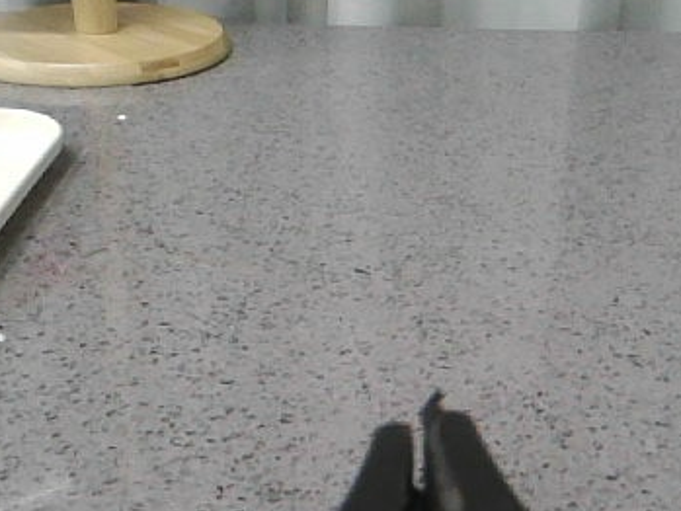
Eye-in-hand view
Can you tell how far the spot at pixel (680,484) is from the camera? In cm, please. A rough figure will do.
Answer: 24
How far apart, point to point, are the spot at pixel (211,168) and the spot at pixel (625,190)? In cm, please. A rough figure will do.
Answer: 18
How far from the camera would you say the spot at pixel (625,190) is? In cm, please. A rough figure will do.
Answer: 41
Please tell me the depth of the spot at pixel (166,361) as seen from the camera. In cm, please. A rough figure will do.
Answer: 29
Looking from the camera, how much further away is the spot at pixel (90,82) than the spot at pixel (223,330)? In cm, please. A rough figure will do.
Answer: 21
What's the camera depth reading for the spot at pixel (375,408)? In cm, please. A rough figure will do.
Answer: 27
